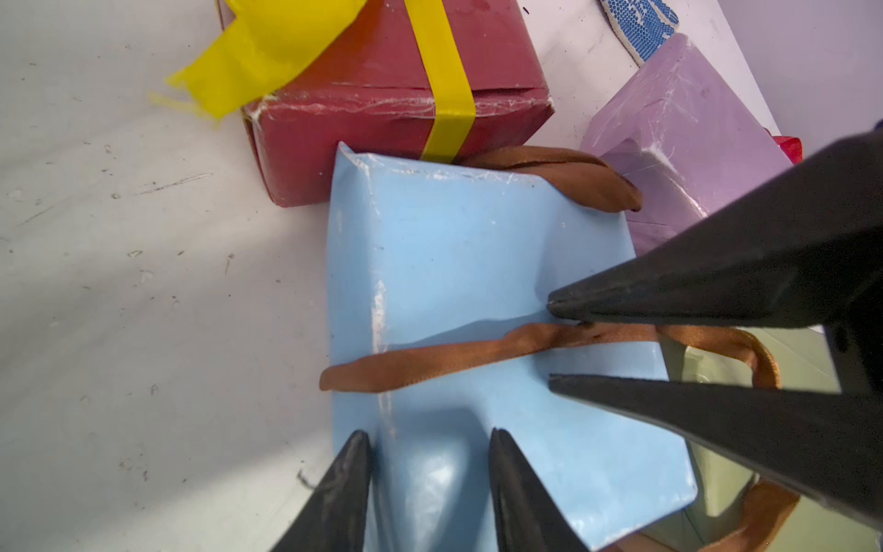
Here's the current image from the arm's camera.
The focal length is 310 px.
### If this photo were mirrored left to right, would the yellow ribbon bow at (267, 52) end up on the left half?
no

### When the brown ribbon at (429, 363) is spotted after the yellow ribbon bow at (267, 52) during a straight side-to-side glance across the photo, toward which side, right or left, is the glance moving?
right

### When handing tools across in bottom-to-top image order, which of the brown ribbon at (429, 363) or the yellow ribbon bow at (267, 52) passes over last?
the yellow ribbon bow

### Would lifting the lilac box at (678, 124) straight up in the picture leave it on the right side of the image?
yes

